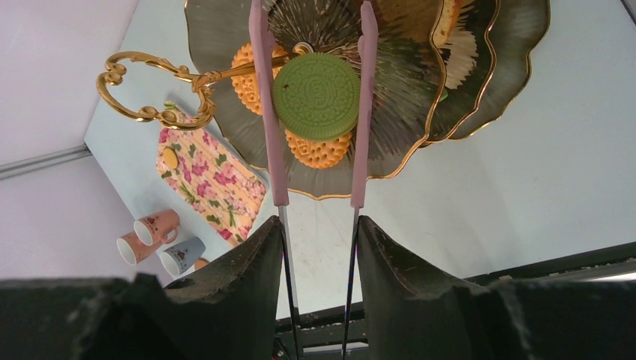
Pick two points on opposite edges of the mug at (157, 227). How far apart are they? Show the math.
True size ≈ 7.1 cm
Opposite edges: (154, 213), (161, 242)
Size in the image = √((161 − 154)² + (242 − 213)²) = 30 px
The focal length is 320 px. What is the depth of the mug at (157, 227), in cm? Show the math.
Depth = focal length × true size / size in the image = 320 × 7.1 / 30 = 75.7 cm
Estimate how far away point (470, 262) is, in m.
0.448
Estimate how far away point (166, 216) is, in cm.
80.0
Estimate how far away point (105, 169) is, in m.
0.955
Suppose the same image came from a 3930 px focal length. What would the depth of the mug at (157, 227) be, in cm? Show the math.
Depth = focal length × true size / size in the image = 3930 × 7.1 / 30 = 930.1 cm
